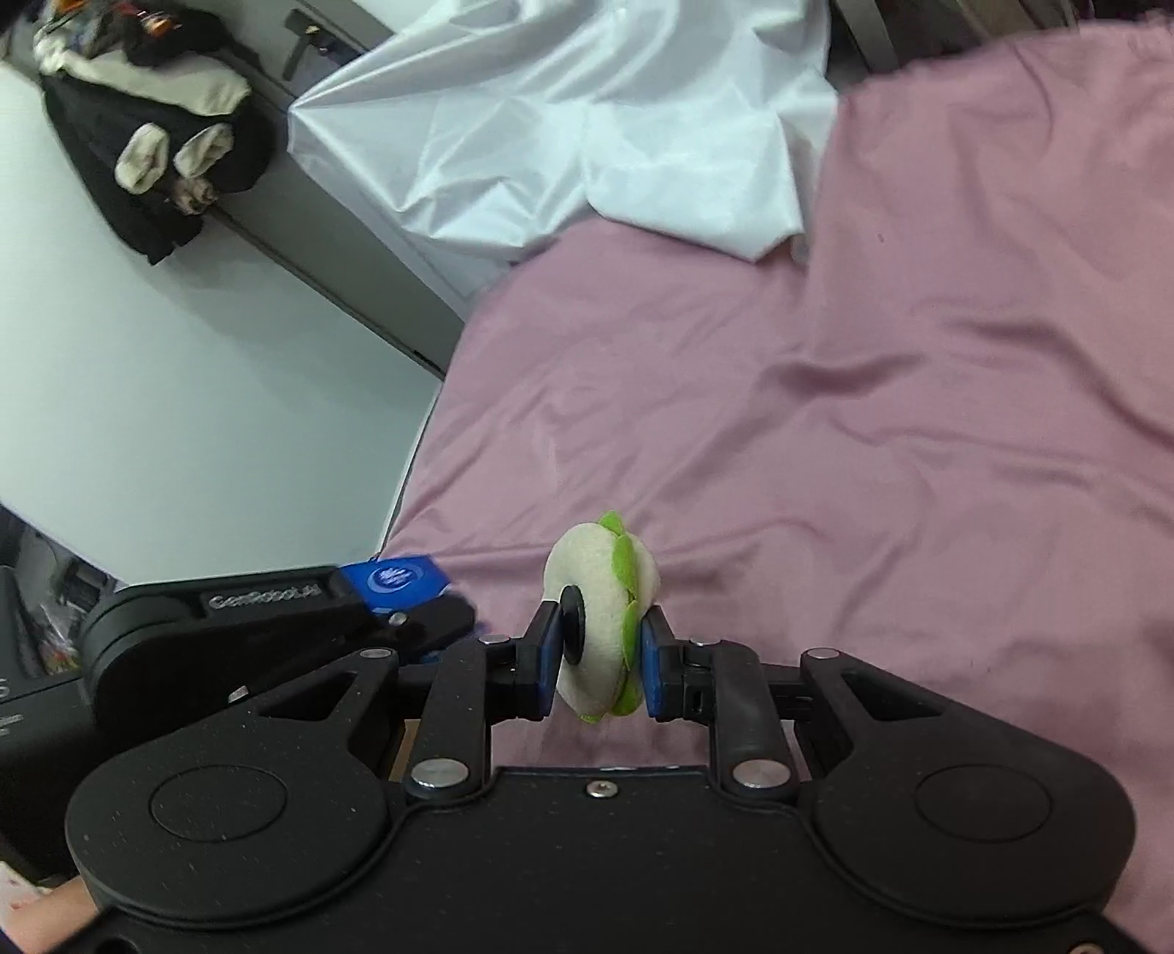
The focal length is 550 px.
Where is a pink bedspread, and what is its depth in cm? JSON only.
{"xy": [910, 452], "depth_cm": 18.1}
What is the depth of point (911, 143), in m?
0.235
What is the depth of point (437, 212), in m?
0.508
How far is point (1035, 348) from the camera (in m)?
0.155
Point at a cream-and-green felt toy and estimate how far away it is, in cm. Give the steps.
Pixel: (601, 558)
Opposite edges: (592, 523), (620, 714)
Apparent span = √((620 − 592)² + (714 − 523)²) = 193 px
Actual span ≈ 5.0 cm
Distance from the camera = focal length × actual span / apparent span = 550 × 5.0 / 193 = 14.2 cm
